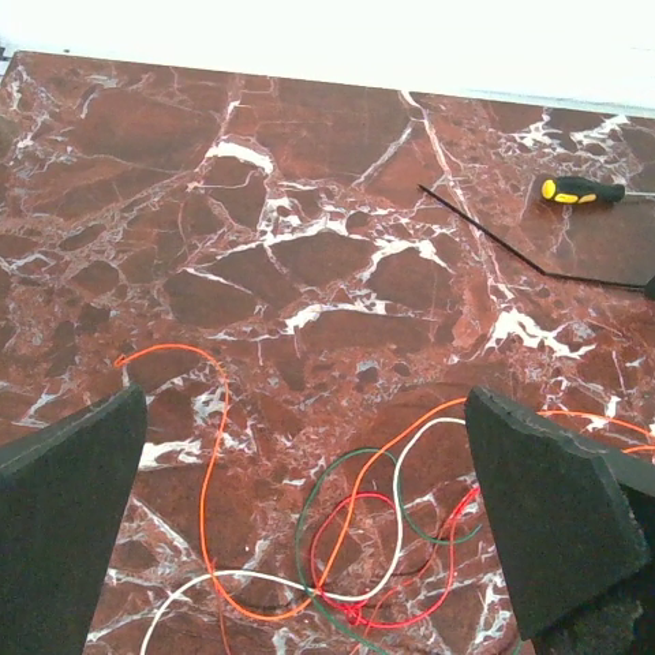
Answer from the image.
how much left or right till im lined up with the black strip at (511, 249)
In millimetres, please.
189mm to the right
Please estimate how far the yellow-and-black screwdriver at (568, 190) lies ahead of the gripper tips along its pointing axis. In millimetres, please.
333mm
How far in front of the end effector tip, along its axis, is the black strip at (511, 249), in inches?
10.9in
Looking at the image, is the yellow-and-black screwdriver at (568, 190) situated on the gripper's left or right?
right
